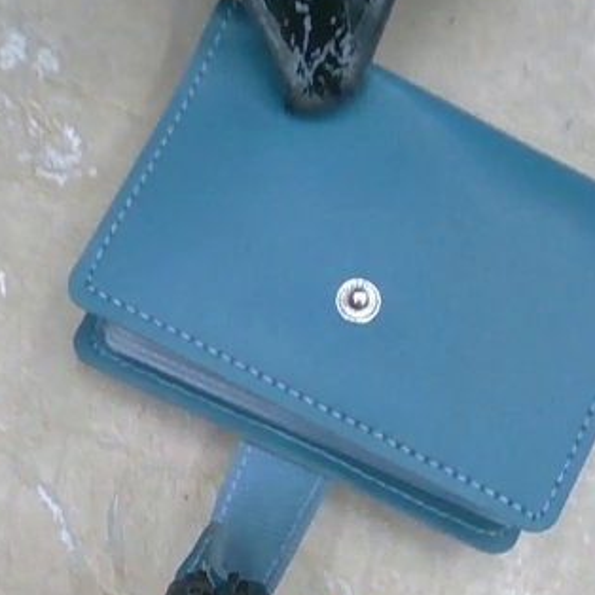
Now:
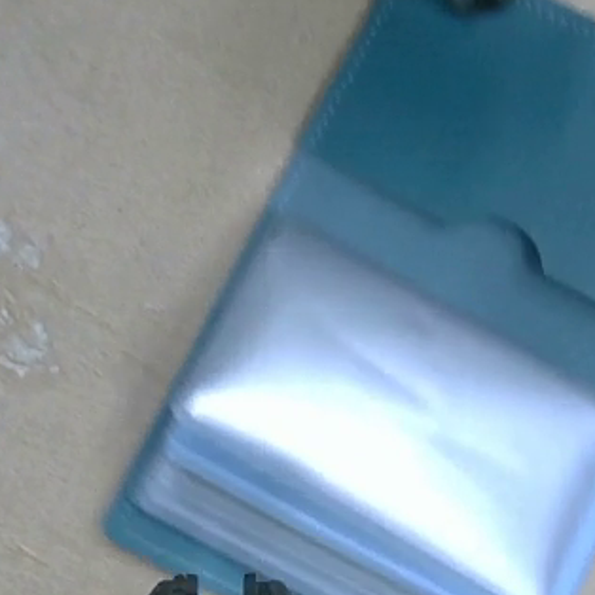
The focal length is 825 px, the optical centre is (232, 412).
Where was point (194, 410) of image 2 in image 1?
moved
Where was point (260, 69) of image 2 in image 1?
out of view
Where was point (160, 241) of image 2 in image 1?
[176, 18]
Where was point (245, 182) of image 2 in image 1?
out of view
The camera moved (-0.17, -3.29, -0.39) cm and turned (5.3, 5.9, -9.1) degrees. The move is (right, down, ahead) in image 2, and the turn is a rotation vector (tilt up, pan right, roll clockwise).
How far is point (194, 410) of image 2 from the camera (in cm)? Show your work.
Match in image 1: it moved, so can't triangulate
Estimated depth ≈ 16.9 cm
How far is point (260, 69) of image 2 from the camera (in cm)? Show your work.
Match in image 1: out of view, so can't triangulate
Estimated depth ≈ 19.3 cm
